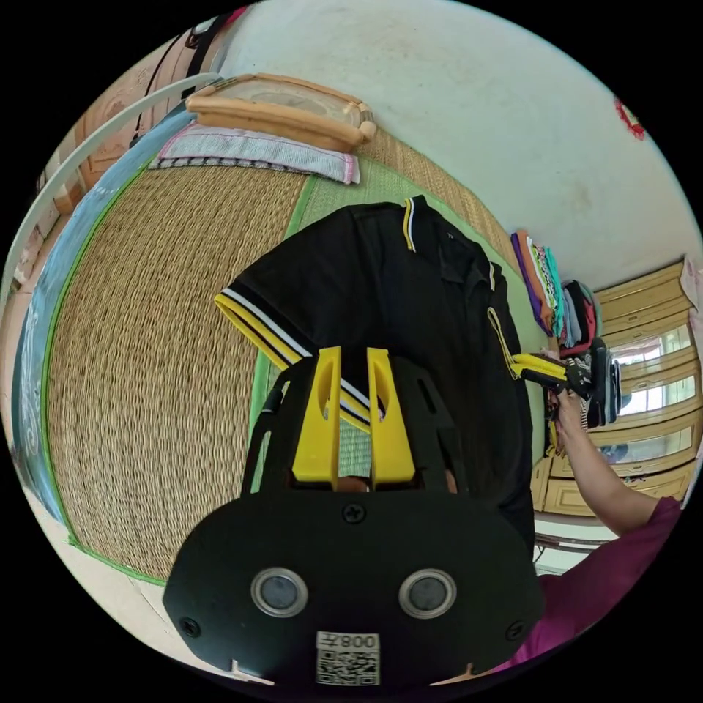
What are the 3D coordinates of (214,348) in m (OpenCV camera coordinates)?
(-0.155, -0.011, 0.203)

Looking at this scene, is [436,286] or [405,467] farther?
[436,286]

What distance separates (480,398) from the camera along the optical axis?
1.338ft

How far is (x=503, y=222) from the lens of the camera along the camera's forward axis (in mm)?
839

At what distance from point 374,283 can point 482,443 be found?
0.416 m

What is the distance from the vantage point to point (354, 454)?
0.831 feet

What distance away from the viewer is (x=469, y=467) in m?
0.358

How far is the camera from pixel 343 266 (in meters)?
0.274

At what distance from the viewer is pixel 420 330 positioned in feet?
1.118

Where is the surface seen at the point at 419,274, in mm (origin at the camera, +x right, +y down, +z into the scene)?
(127, -159, 363)

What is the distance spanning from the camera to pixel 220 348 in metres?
0.206

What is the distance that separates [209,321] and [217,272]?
6.6cm

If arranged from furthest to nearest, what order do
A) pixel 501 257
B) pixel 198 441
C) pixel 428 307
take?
1. pixel 501 257
2. pixel 428 307
3. pixel 198 441

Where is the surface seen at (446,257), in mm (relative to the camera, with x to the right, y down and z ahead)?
(220, -235, 422)

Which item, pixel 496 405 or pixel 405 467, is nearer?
pixel 405 467

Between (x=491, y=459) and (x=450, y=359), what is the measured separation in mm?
296

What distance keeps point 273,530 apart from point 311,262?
27.2 cm

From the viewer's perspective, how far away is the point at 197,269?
19.9 cm

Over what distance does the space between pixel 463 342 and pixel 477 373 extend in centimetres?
7.9

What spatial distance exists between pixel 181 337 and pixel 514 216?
1.469m

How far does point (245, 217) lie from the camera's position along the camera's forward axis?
23.6cm

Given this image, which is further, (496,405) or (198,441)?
(496,405)

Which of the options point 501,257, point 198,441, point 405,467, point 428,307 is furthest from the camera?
point 501,257
